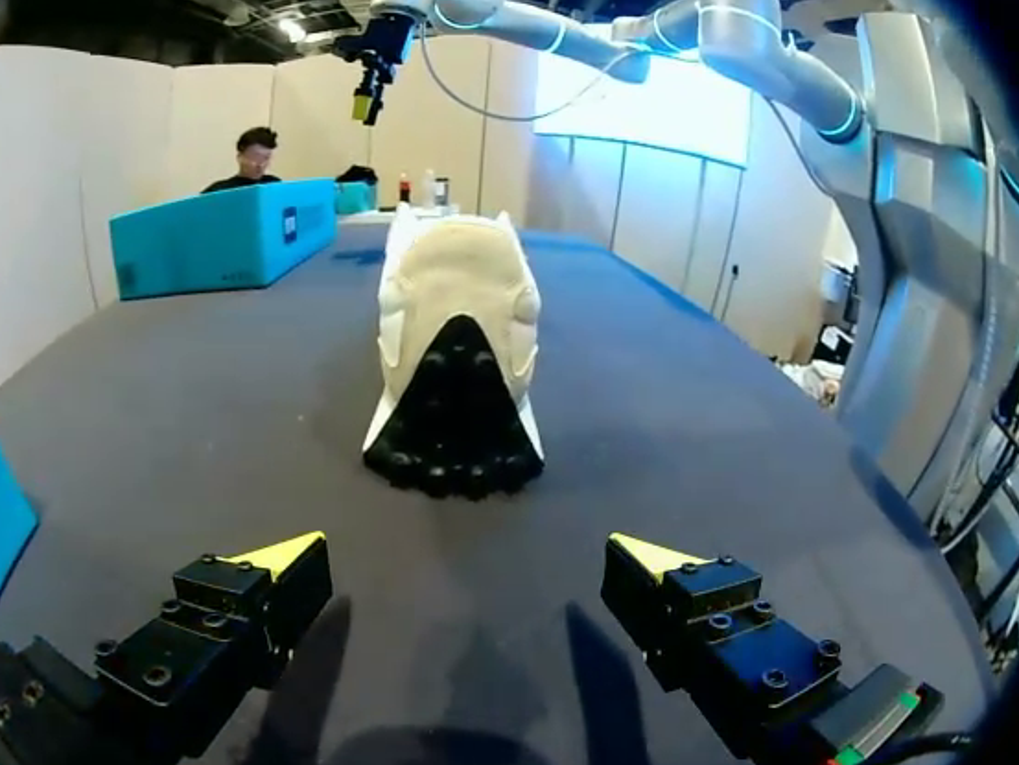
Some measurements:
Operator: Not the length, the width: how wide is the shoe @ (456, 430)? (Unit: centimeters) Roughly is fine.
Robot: My estimate is 7 cm.
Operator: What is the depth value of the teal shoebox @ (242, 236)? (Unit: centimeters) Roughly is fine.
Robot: Around 41 cm.
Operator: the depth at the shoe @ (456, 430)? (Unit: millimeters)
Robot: 168 mm.
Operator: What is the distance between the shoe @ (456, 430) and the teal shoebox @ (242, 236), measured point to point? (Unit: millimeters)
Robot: They're about 439 mm apart.
